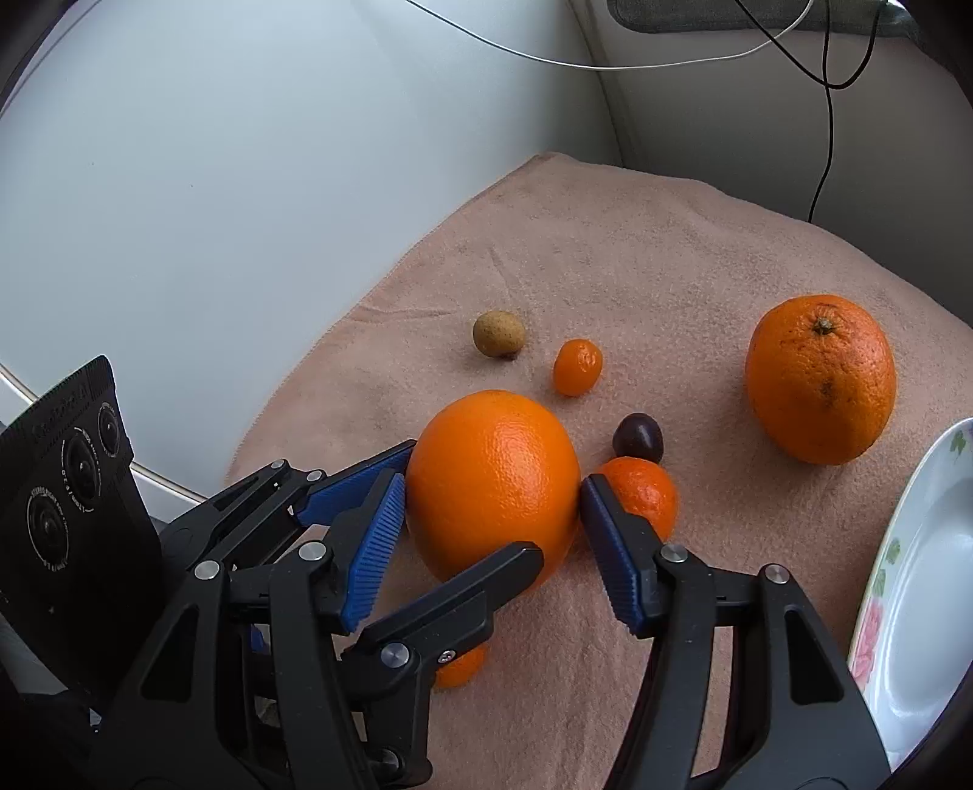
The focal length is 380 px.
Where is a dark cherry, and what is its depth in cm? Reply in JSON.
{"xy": [637, 436], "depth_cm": 14.7}
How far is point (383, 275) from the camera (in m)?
0.31
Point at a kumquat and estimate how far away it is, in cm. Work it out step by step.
Position in the image: (578, 366)
Edges: (570, 398), (585, 339)
Size in pixels = sqrt((585 - 570)^2 + (398 - 339)^2) = 61 px
Actual size ≈ 3.0 cm
Depth = focal length * actual size / size in pixels = 380 * 3.0 / 61 = 18.7 cm
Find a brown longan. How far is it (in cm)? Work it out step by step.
Position in the image: (499, 333)
Edges: (472, 334), (525, 334)
Size in pixels = 525 - 472 = 53 px
Actual size ≈ 3.0 cm
Depth = focal length * actual size / size in pixels = 380 * 3.0 / 53 = 21.5 cm
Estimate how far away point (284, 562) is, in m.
0.07
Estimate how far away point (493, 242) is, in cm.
28.1
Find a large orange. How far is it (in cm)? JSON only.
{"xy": [493, 480], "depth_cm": 10.6}
